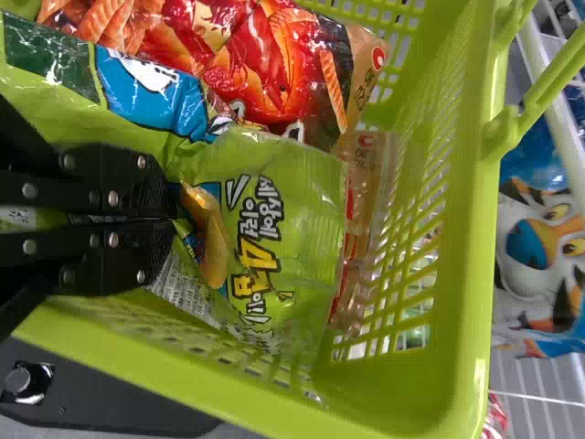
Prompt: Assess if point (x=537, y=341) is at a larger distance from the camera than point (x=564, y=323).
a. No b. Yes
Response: b

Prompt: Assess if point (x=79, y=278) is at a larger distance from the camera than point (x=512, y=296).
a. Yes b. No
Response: b

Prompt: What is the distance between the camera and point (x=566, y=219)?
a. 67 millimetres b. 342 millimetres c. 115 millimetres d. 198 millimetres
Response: b

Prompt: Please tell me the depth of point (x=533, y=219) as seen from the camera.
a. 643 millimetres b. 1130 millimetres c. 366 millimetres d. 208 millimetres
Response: c

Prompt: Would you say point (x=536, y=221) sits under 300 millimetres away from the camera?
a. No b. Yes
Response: a

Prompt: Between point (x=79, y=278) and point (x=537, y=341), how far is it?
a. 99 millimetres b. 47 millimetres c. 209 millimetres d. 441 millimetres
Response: d

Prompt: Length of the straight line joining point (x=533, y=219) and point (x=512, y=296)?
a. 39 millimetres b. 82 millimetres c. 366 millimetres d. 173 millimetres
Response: b

